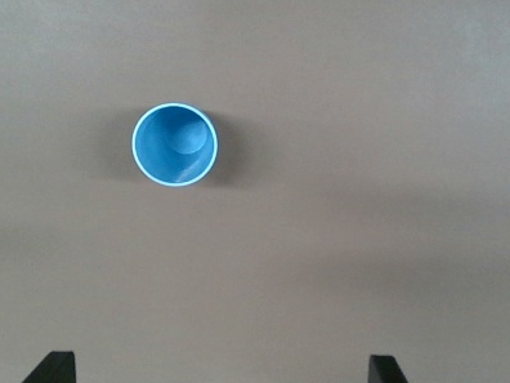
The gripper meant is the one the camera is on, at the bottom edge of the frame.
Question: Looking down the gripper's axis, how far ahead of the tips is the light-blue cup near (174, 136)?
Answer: That'd be 410 mm.

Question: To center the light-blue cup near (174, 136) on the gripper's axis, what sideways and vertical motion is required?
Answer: Go 81 mm to the left and 67 mm up.

